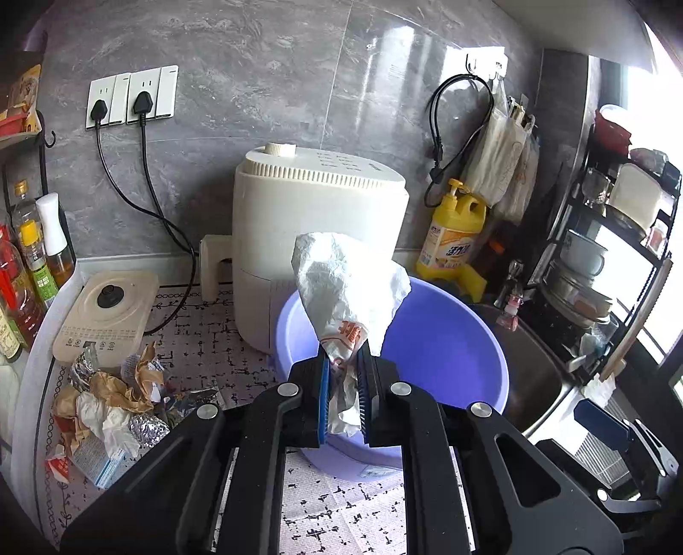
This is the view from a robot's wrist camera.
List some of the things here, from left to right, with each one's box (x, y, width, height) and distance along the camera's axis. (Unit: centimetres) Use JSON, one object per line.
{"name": "crumpled aluminum foil", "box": [129, 413, 40, 35], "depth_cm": 17.7}
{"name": "crumpled brown paper", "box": [134, 342, 30, 60], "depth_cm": 19.2}
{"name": "crumpled aluminum foil", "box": [163, 388, 64, 41], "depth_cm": 22.3}
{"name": "white air fryer", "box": [232, 143, 177, 210], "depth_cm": 22.5}
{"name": "purple plastic basin", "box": [275, 278, 234, 203], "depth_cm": 26.9}
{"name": "yellow detergent bottle", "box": [416, 179, 71, 101], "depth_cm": 52.6}
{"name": "white plastic bag", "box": [463, 79, 71, 128], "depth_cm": 48.5}
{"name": "stainless steel sink", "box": [471, 304, 102, 133], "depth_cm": 43.6}
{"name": "white plastic bag", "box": [494, 136, 46, 89], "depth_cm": 54.5}

